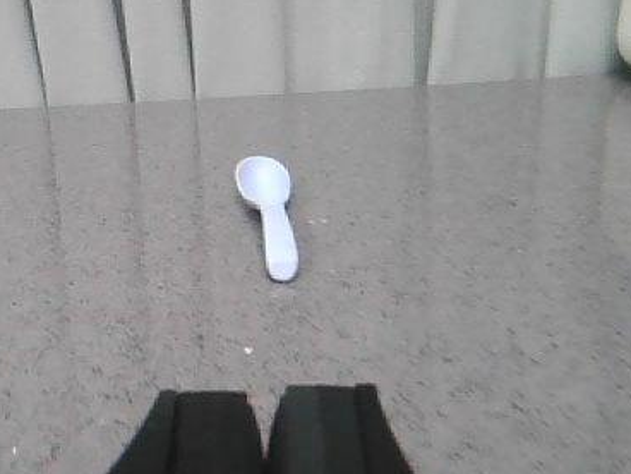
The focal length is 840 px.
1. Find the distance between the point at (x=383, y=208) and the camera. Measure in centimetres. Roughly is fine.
55 centimetres.
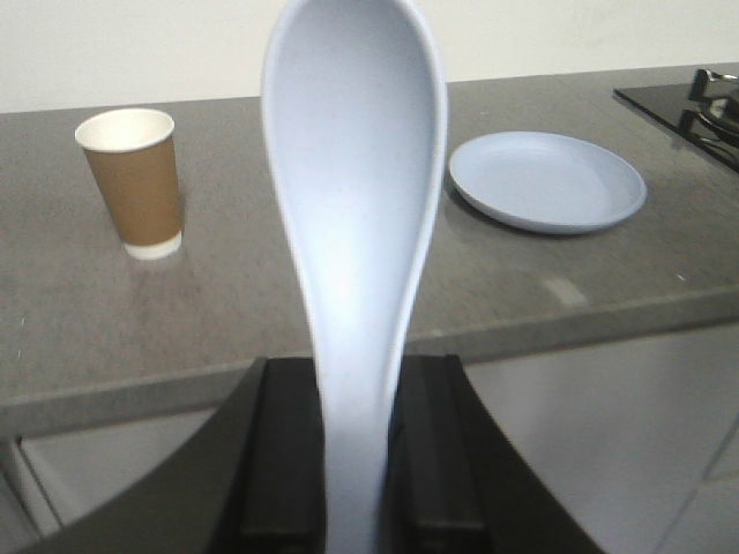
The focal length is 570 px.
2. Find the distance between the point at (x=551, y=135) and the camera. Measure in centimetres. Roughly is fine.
77 centimetres.
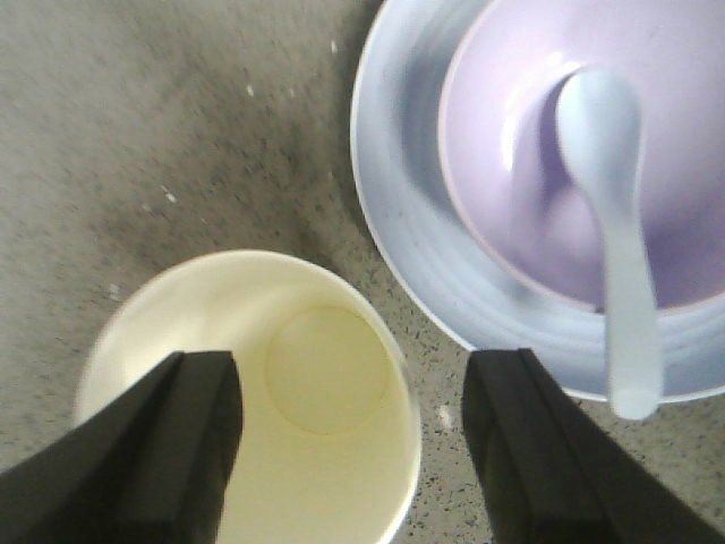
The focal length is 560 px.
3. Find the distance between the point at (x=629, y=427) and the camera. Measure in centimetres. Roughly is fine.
25 centimetres.
